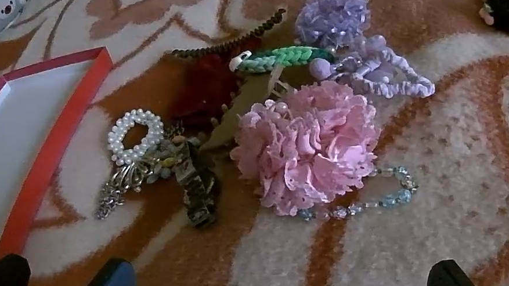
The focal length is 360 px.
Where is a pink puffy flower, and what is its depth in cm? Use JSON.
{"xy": [305, 147], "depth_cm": 19.3}
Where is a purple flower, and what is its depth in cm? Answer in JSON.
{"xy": [331, 18], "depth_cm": 31.0}
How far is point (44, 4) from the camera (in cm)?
54.2
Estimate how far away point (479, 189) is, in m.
0.19
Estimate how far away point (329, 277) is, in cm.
17.3
